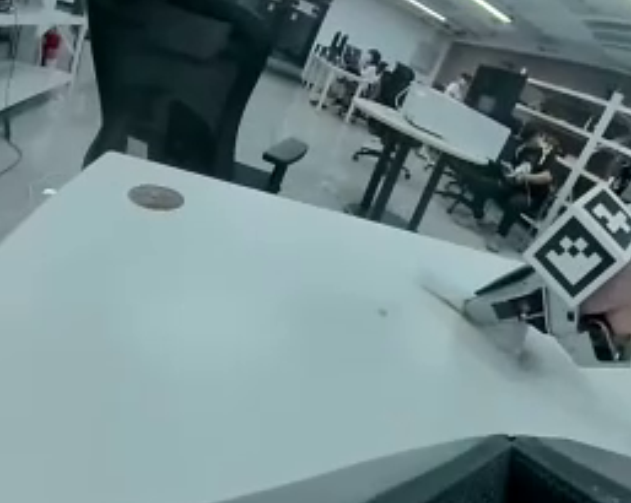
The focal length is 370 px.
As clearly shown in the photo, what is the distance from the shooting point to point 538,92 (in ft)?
13.875

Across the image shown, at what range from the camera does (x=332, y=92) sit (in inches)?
237.68

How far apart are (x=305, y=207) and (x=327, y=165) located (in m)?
3.076

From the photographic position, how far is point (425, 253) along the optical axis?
1.701ft

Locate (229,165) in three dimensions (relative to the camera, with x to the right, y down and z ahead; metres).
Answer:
(-0.222, -0.212, 1.008)

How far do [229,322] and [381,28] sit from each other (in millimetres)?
6432

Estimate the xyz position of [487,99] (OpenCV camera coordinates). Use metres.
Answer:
(1.929, -1.914, 4.023)

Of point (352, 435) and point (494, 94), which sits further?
point (494, 94)

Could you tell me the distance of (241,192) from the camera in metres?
0.509

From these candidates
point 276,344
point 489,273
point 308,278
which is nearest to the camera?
point 276,344

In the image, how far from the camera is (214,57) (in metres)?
0.798

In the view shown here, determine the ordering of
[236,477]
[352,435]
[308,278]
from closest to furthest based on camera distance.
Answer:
[236,477] < [352,435] < [308,278]

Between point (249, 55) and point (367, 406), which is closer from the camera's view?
point (367, 406)

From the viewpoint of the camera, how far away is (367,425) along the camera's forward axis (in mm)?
243

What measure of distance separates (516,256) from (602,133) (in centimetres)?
183.9

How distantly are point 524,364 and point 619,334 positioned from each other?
111mm

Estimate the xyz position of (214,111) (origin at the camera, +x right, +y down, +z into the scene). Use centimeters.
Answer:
(-24.0, -30.8, 88.9)

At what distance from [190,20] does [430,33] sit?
586.5 centimetres

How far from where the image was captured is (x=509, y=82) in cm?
371.8

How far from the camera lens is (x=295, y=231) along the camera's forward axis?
0.461 m

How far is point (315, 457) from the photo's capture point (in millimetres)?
215

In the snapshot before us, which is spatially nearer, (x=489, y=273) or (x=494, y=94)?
(x=489, y=273)

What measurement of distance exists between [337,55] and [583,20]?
3702 mm
